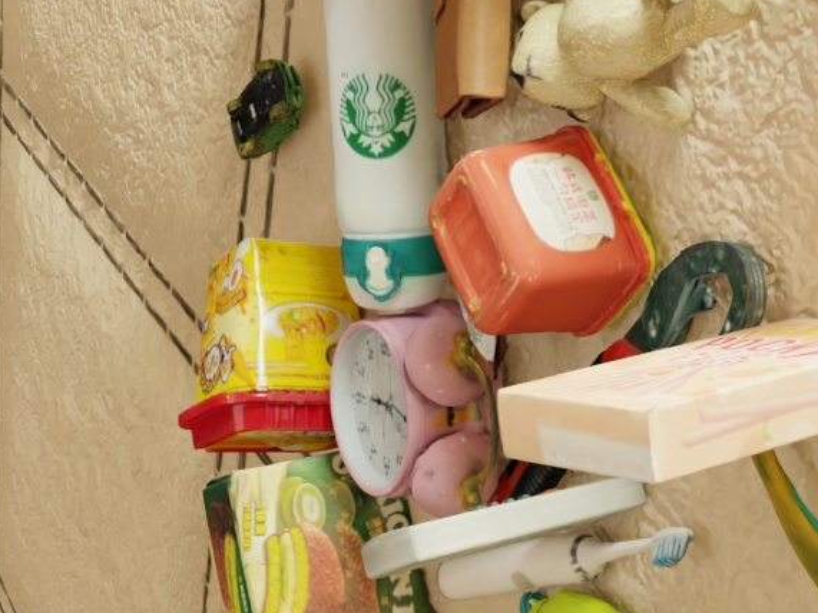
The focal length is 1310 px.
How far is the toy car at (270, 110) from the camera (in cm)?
90.6
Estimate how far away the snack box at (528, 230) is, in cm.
62.8
